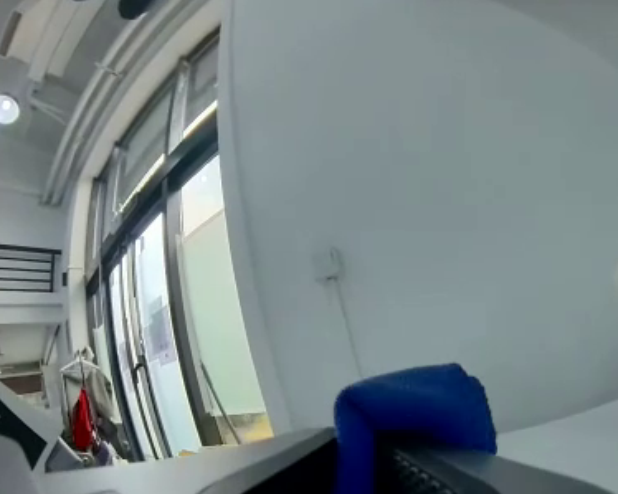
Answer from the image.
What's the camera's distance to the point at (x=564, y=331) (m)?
It's 0.371 m away.
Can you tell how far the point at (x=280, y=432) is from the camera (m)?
0.684 m or so.
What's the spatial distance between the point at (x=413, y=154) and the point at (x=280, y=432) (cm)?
Roughly 94.8 cm in a straight line.
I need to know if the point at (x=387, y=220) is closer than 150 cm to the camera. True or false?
true
